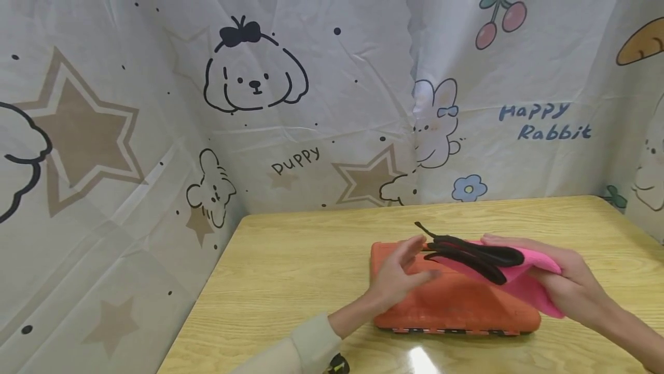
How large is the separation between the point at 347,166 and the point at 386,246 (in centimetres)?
24.5

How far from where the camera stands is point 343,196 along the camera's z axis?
2.407ft

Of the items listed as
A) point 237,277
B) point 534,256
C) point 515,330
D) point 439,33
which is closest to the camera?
point 534,256

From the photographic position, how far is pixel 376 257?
54.6 centimetres

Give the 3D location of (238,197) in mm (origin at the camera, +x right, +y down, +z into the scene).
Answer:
(-303, 35, 786)

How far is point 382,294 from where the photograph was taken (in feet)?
1.244

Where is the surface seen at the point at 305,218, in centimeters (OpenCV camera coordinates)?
(-9.7, 10.1, 76.2)

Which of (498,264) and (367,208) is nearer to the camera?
(498,264)

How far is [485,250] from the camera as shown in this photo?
310 millimetres

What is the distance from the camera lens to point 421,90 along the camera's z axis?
1.855 ft

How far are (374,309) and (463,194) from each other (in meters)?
0.492

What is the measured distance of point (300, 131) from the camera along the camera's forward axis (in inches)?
24.66

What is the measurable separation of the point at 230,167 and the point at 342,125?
341 mm

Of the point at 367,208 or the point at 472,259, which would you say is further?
the point at 367,208

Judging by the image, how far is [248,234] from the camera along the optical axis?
729 mm

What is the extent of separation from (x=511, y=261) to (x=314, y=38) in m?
0.533

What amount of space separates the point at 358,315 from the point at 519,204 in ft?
1.897

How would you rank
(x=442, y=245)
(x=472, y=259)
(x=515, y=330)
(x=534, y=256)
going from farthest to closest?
(x=515, y=330) → (x=442, y=245) → (x=472, y=259) → (x=534, y=256)

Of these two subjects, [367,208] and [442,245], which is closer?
[442,245]

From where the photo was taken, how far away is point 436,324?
1.397 feet

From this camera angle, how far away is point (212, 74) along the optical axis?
54.5cm

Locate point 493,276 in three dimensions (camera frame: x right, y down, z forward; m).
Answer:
(0.179, 0.114, 0.297)

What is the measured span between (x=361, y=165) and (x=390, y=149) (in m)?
0.085
